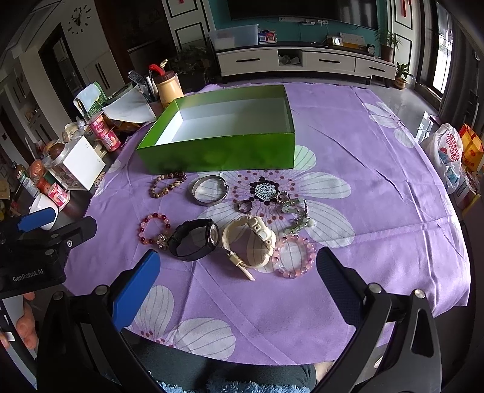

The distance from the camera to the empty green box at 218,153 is 29.0 centimetres.
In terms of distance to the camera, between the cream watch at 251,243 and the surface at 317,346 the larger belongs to the cream watch at 251,243.
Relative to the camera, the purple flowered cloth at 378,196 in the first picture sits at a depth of 24.1 centimetres.
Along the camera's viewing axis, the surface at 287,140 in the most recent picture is 25.4 centimetres out.
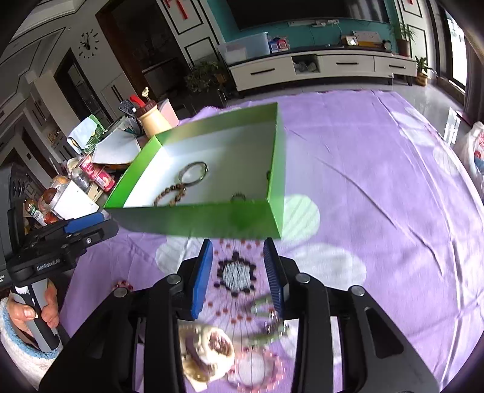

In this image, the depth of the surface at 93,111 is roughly 257.5 centimetres.
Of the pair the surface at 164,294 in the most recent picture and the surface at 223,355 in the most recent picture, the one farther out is the surface at 223,355 in the most recent picture.
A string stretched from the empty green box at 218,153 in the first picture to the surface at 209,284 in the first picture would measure 19.5 centimetres.
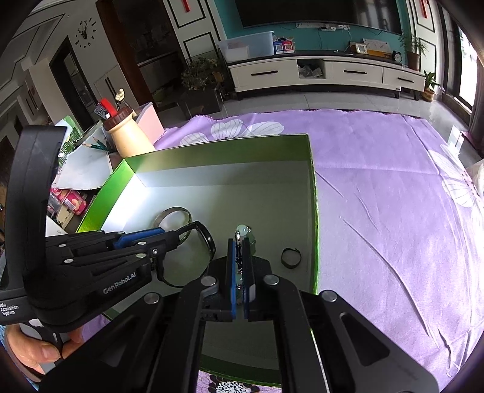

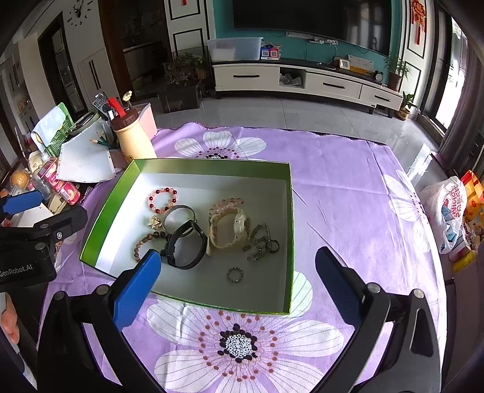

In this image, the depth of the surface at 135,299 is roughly 7.3 centimetres.
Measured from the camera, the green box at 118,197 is 26.9 centimetres away.
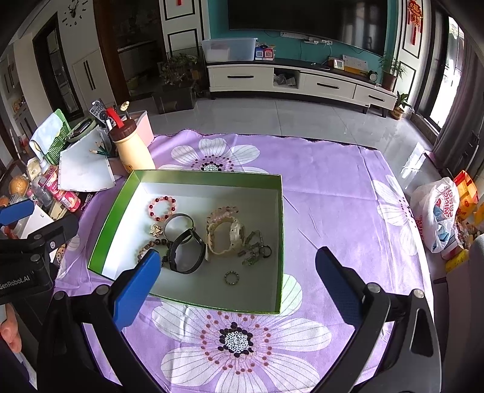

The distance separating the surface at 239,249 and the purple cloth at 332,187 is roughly 24.5 centimetres.
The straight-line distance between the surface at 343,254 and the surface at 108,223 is 40.1 centimetres.
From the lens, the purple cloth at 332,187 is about 36.8 centimetres away.
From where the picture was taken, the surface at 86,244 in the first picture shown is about 27.9 centimetres away.
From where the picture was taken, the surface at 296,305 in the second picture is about 6.4 centimetres away.
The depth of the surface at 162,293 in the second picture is 6.5 centimetres.
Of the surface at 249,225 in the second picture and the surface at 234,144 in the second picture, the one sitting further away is the surface at 234,144 in the second picture.
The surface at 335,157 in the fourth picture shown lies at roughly 38.5 centimetres from the camera.
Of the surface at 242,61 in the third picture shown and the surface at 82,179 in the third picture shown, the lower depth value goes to the surface at 82,179 in the third picture shown.
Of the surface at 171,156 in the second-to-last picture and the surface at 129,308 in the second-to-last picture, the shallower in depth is the surface at 129,308 in the second-to-last picture.
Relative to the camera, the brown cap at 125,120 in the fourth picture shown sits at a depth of 28.5 centimetres.
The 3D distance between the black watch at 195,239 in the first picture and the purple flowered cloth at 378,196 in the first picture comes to 29.5 centimetres.
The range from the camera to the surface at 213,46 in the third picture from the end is 142.7 centimetres.
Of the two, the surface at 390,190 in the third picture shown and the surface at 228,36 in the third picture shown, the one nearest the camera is the surface at 390,190 in the third picture shown.
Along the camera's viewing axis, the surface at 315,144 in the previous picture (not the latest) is 41.9 centimetres out.
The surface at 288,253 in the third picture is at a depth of 17.2 centimetres.
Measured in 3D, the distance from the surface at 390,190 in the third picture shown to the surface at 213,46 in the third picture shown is 202.1 centimetres.
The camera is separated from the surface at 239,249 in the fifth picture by 27.5 centimetres.
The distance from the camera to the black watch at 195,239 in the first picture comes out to 25.6 centimetres.
